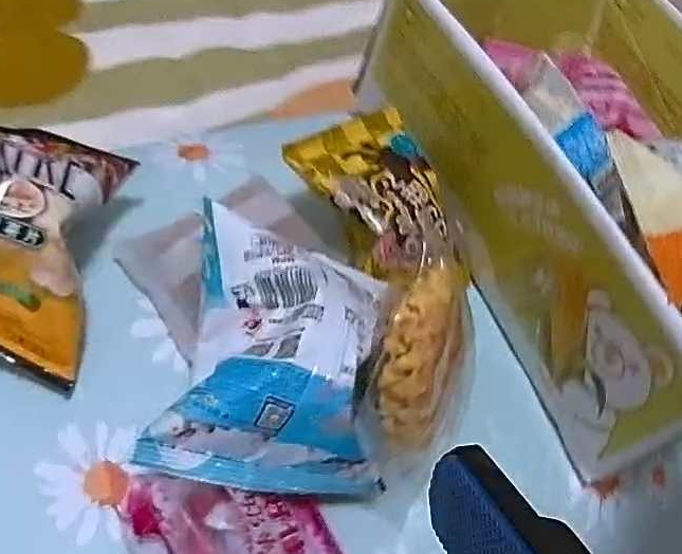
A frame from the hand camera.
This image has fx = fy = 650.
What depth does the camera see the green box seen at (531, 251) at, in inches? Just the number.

13.6

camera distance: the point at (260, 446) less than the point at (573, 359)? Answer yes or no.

yes

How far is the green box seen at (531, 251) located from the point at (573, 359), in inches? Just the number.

2.5

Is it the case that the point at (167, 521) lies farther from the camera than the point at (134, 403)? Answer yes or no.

no

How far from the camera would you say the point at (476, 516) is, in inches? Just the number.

4.0

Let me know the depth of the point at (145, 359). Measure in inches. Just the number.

12.4

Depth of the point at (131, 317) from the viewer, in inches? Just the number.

12.8

